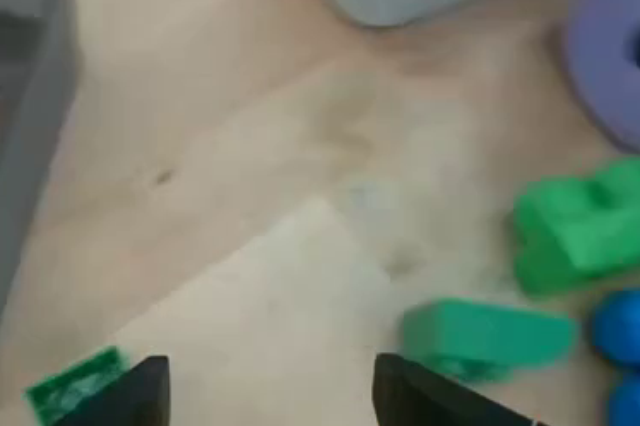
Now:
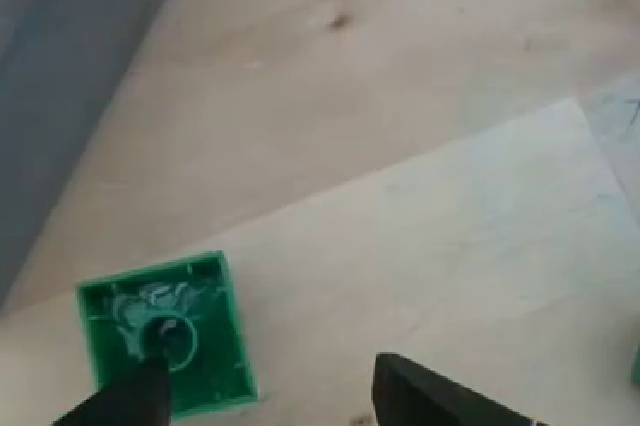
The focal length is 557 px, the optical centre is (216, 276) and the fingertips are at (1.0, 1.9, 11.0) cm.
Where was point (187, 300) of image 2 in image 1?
[100, 382]
